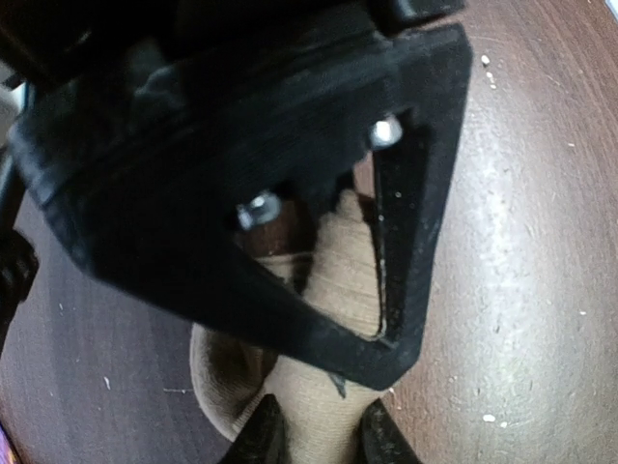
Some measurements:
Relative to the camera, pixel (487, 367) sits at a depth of 96 mm.
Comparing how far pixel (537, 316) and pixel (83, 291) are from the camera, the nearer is pixel (537, 316).
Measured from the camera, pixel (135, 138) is 26 mm away.
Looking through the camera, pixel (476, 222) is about 102 mm away.
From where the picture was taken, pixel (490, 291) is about 99 mm away.
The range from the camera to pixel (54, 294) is 132 mm.
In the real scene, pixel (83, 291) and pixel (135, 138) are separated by 145 mm, point to point.
